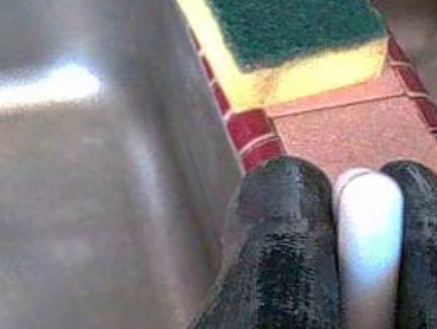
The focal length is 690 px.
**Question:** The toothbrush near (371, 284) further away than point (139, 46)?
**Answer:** No

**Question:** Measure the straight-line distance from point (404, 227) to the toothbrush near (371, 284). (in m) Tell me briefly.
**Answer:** The distance of point (404, 227) from the toothbrush near (371, 284) is about 0.008 metres.

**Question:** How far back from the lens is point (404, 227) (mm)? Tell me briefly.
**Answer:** Along the camera's viewing axis, point (404, 227) is 78 millimetres out.

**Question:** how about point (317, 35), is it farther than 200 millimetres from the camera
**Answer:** Yes

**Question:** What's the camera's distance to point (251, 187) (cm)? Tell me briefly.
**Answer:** In camera coordinates, point (251, 187) has a depth of 9.3 centimetres.

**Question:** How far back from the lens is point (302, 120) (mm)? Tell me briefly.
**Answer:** The camera sees point (302, 120) at a depth of 270 millimetres.

